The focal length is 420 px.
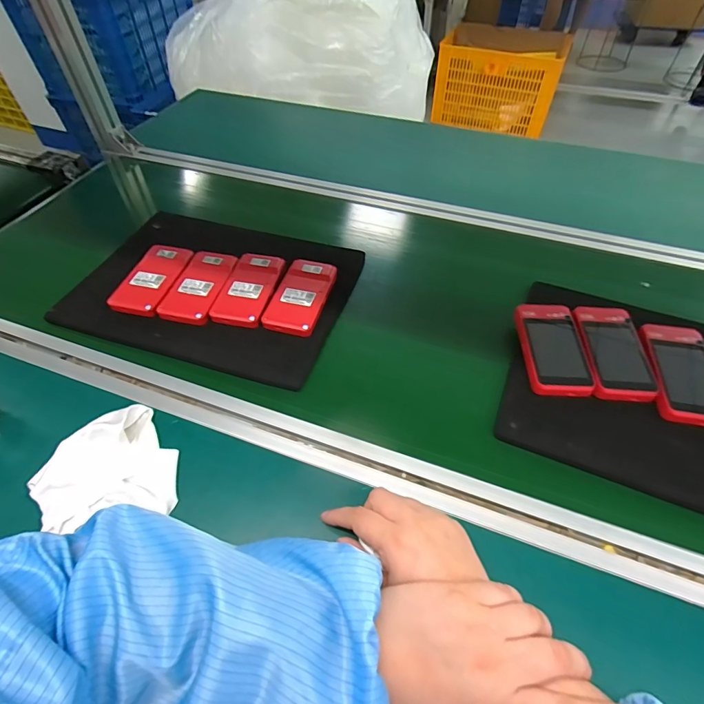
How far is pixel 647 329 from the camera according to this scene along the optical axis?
47.6 cm

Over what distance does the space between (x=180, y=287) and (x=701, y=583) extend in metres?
0.601

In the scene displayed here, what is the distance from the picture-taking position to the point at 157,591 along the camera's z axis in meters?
0.269

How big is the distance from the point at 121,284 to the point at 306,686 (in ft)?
1.611

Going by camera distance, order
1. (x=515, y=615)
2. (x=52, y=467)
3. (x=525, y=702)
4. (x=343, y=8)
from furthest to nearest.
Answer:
(x=343, y=8), (x=52, y=467), (x=515, y=615), (x=525, y=702)

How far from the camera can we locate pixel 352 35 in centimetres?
124.3

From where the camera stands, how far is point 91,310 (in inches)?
20.38

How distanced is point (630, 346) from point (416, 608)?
0.369 meters

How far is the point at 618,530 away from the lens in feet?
1.245

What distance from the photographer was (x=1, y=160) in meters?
0.789

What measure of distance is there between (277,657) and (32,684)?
0.120 m

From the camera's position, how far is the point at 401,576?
29.3 cm

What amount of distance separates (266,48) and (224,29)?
13.6 centimetres

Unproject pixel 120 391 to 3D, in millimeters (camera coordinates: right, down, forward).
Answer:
(-253, 43, 457)

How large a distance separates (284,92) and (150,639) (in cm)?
147.1

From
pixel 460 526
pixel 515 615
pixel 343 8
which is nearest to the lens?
pixel 515 615

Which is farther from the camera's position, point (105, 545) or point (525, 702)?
point (105, 545)

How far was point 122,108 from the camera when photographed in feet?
6.686

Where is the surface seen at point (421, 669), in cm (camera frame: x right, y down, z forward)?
(4.1, 18.9, 25.0)

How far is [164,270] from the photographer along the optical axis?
560 mm

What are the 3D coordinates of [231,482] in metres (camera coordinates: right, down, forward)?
(-0.116, 0.126, 0.405)

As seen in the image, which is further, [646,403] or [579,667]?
[646,403]

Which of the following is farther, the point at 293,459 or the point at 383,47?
the point at 383,47
